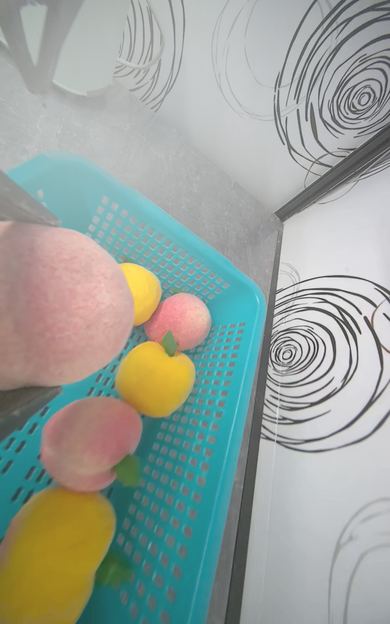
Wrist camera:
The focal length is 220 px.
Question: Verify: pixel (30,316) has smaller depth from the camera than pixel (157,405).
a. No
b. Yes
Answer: b

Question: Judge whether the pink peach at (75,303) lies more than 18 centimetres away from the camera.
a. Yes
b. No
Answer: b

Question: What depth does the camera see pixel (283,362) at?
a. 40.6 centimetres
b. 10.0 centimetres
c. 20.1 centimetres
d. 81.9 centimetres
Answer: a

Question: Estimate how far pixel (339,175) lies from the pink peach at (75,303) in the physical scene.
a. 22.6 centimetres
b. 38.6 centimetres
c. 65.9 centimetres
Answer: c

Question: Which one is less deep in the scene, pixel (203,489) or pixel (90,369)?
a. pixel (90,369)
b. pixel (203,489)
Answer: a

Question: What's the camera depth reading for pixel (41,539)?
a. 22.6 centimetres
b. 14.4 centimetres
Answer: b

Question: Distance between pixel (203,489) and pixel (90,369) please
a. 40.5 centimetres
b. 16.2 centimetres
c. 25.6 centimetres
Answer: b

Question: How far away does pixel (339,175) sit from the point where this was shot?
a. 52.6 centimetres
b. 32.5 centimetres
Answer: a

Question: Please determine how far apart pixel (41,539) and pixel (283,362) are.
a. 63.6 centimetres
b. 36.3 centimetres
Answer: b

